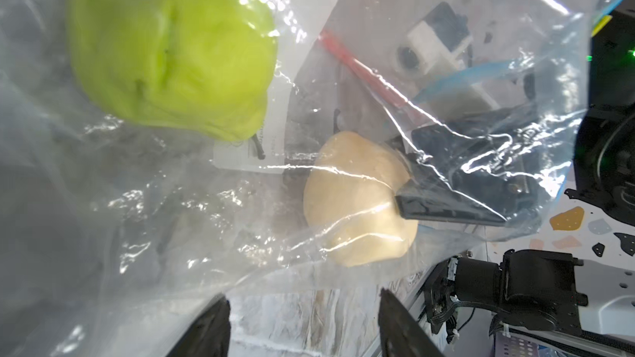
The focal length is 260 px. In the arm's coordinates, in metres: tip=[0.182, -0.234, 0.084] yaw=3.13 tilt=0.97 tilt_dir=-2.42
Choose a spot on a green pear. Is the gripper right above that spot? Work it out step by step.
Green pear: at (180, 62)
Where the gripper would land: (209, 266)
Offset right in the picture ~ -0.045 m
Offset up in the picture ~ 0.074 m
Picture right, in the arm's axes = (cos(yaw), sin(yaw)) = (cos(3.13), sin(3.13)) = (-1.000, 0.012)
Picture up, in the arm's axes = (-sin(yaw), cos(yaw)) = (-0.012, -1.000)
Move = offset right * picture right + offset up * picture up = -0.045 * (-1.000, 0.012) + 0.074 * (-0.012, -1.000) = (0.044, -0.075) m
Target = tip + move = (0.182, -0.234) + (0.044, -0.075) = (0.226, -0.309) m
Length of the move = sqrt(0.044**2 + (-0.075)**2) = 0.087 m
Lined up (within 0.02 m)? 0.087 >= 0.02, so no
